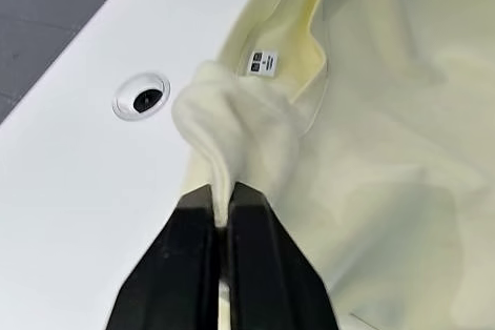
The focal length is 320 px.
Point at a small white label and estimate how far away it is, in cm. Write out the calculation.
Location: (262, 64)
Edge pixels: (249, 61), (276, 65)
Span in pixels = √((276 - 249)² + (65 - 61)²) = 27 px
True span ≈ 1.6 cm
Distance = focal length × true span / span in pixels = 320 × 1.6 / 27 = 19.0 cm
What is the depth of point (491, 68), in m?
0.210
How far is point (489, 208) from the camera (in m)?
0.172
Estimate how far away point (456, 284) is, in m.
0.158
